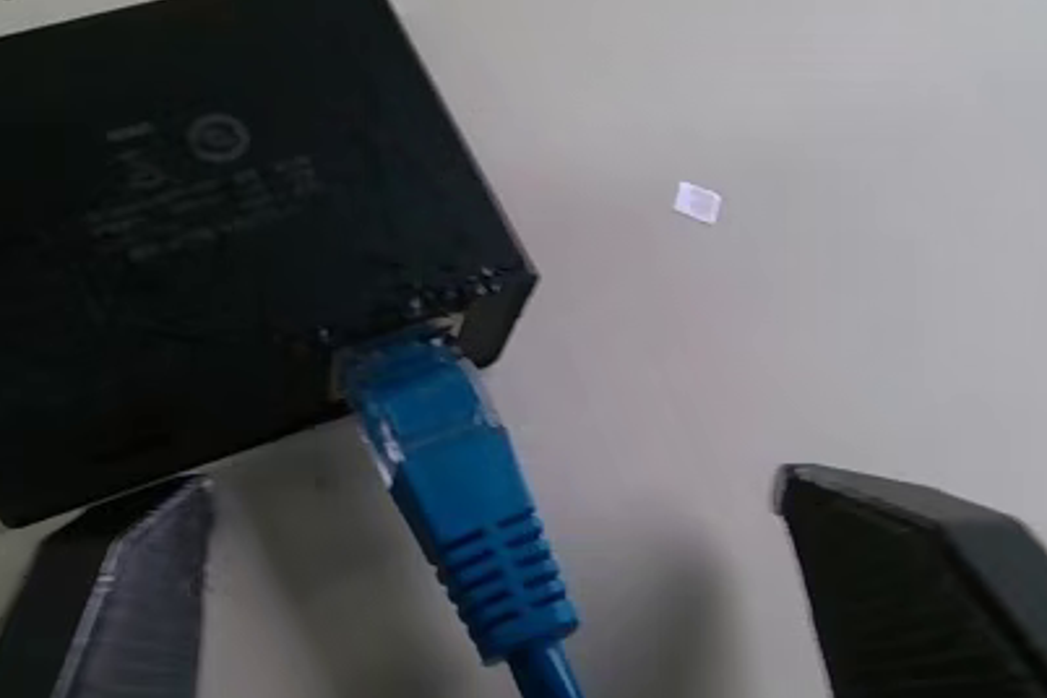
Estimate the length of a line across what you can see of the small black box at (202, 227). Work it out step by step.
Actual span ≈ 4.7 cm
Endpoints: (137, 7), (265, 439)
Apparent span = √((265 - 137)² + (439 - 7)²) = 451 px
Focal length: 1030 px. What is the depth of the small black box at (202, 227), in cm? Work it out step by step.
Distance = focal length × actual span / apparent span = 1030 × 4.7 / 451 = 10.7 cm
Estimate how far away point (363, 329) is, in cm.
9.7
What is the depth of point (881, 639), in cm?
8.2
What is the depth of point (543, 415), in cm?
11.6
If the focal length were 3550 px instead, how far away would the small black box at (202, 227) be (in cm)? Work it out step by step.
Distance = focal length × actual span / apparent span = 3550 × 4.7 / 451 = 37.0 cm
